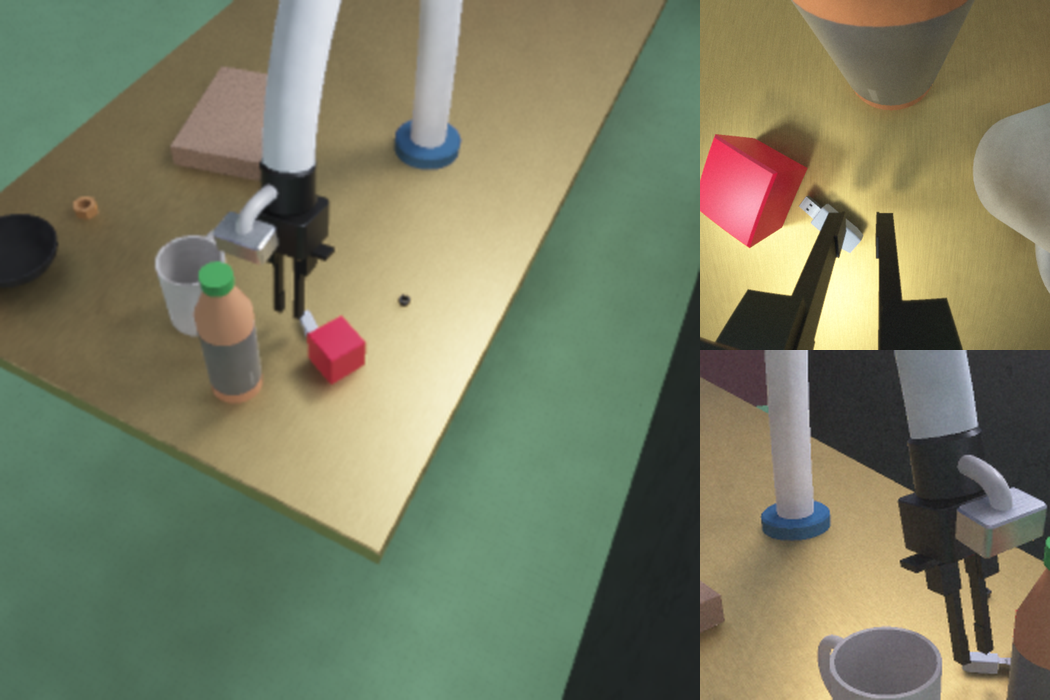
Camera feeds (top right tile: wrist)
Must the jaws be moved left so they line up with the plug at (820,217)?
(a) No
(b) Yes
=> (b) Yes
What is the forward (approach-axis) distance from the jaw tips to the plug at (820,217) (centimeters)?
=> 1.5 centimeters
